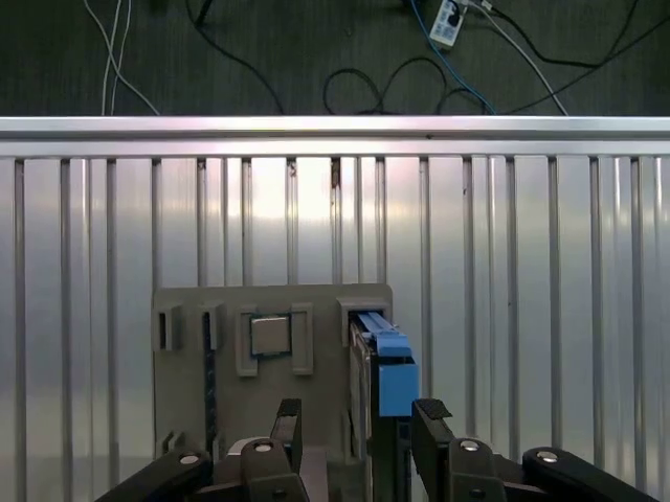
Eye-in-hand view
> Point column 617, row 333 is how far from point column 605, row 306? (Unit: inches)
1.0 in
> The small square chip at column 270, row 336 is how far from the holder at column 194, row 356? (Unit: inches)
2.8 in
> Point column 46, row 270 is how far from the disk at column 381, row 368? (Unit: inches)
12.6 in
> Point column 573, row 352 is how far from point column 356, row 416? (Unit: inches)
8.9 in
> Point column 463, row 90 is how far from point column 84, row 439? (Unit: inches)
49.5 in
> I'd like to know which is nearer the camera: the holder at column 194, row 356 or the disk at column 381, row 368.
the disk
> Which is nearest the camera out of point column 463, row 90 and the small square chip at column 270, row 336?
the small square chip at column 270, row 336
> how far away is point column 617, row 333 from the camera in this shot
(Unit: inches)
15.0 in
